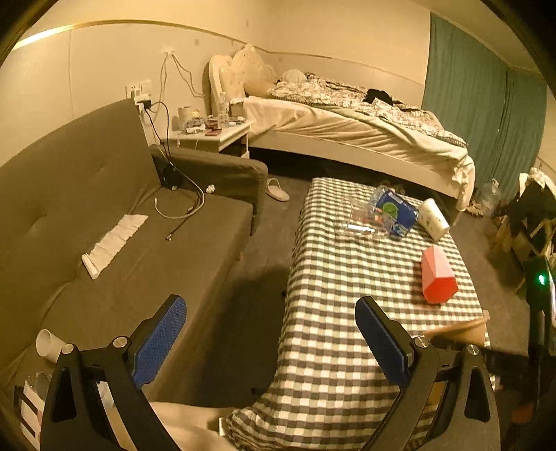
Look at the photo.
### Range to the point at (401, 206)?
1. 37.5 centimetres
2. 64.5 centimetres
1

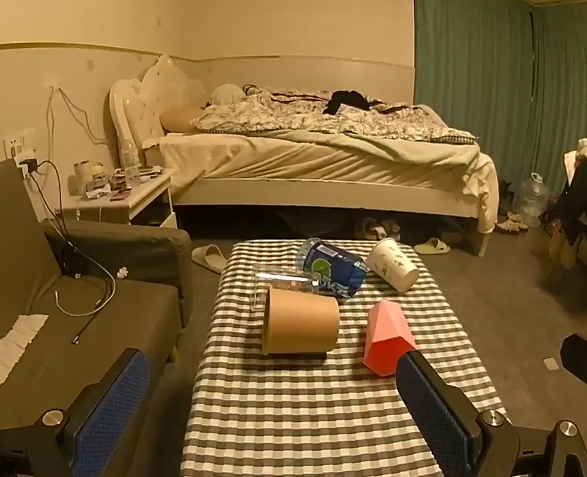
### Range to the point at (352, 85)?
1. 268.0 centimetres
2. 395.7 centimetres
1

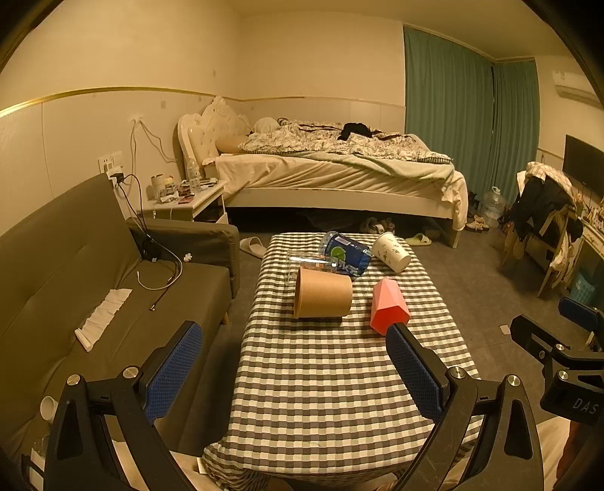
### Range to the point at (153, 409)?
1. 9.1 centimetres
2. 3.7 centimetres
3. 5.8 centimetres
3

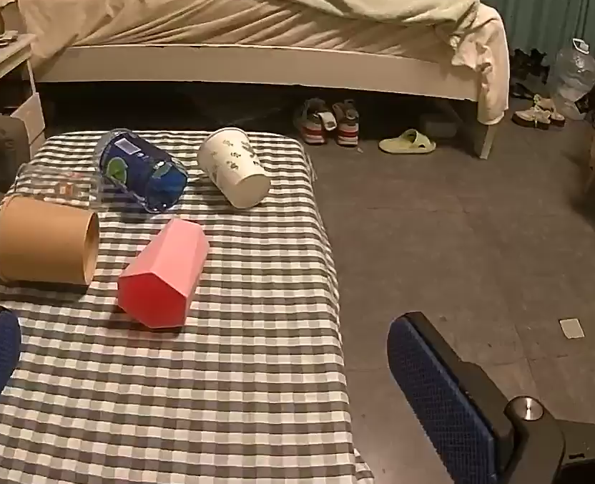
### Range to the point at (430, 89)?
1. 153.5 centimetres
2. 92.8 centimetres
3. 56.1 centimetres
1

